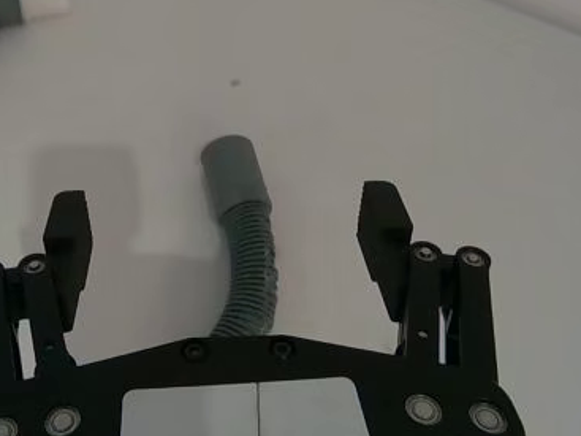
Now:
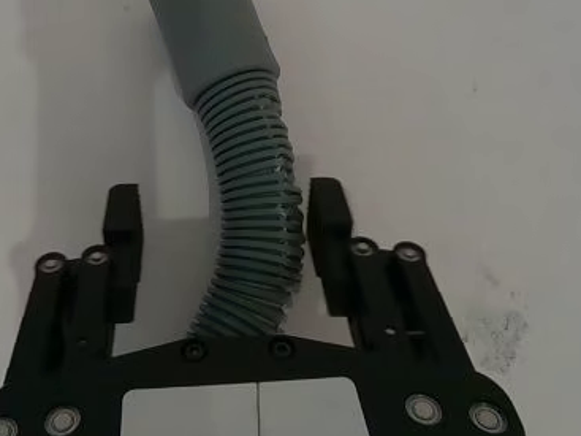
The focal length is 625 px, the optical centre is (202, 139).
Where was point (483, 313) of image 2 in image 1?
hidden
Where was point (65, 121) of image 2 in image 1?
[163, 243]
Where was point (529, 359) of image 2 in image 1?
hidden
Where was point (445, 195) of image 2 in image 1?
[376, 313]
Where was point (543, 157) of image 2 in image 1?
hidden
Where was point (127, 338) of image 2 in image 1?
hidden
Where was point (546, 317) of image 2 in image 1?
hidden
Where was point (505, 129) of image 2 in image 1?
hidden
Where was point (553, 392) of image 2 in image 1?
out of view
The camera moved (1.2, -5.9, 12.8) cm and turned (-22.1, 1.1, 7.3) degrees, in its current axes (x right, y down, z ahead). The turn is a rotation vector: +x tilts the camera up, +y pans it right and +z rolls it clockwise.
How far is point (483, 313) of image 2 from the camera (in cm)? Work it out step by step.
Same point in image 1: hidden, so can't triangulate
Depth ≈ 16.1 cm
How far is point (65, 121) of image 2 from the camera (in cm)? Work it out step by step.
Same point in image 1: (163, 243)
Lens distortion: small
Corrected for the turn = (163, 243) rotated by (22.1, -1.1, -7.3) degrees = (148, 4)
Parallax in y = 4 - 121 = -117 px
Pixels from centre = 4 - 139 = -135 px
Depth = (focal length × move down - pixels from centre × move ahead) / parallax = (625 × (-5.9) - (-135) × 12.8) / (-117) = (-3687.5 - (-1728)) / (-117) = -1959.5 / (-117) = 16.7 cm
